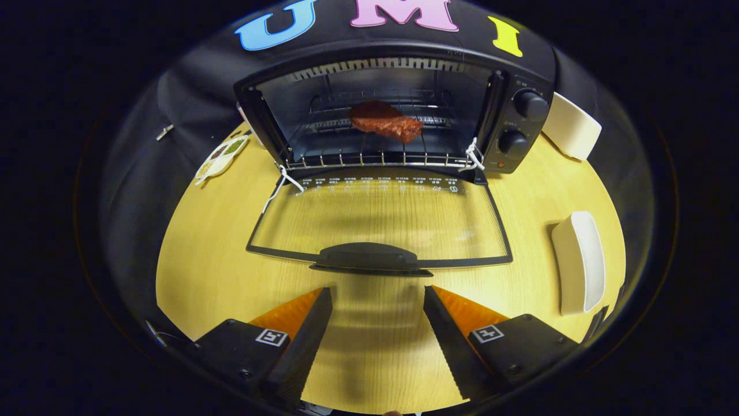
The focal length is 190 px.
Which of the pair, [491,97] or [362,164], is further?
[362,164]

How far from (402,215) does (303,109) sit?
9.71 inches

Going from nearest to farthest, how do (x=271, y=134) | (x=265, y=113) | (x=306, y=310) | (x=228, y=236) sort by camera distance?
(x=306, y=310) < (x=265, y=113) < (x=271, y=134) < (x=228, y=236)

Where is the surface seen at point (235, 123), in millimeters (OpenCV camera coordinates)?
(-572, -436, 527)

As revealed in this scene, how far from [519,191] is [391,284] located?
0.761 feet

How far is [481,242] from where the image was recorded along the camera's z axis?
18.2 cm

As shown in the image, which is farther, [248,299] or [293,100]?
[293,100]

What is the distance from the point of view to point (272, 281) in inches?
7.29

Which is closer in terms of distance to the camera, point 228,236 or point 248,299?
point 248,299

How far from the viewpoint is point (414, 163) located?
224mm

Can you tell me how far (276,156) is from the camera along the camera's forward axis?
22.1 cm

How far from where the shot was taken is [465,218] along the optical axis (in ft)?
0.658

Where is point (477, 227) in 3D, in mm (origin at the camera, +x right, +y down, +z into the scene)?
(117, 16, 193)

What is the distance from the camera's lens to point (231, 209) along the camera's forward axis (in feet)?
0.837

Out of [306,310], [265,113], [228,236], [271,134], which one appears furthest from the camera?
[228,236]

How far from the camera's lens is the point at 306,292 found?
17.5cm

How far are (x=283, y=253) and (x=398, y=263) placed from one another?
13.1 cm

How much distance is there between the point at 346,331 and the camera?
0.150 metres

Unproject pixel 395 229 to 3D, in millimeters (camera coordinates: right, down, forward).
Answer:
(22, 17, 203)

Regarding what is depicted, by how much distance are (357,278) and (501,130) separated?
237mm

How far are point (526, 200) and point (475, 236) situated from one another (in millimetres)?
119

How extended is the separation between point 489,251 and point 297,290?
8.40 inches

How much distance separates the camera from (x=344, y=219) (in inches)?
8.53
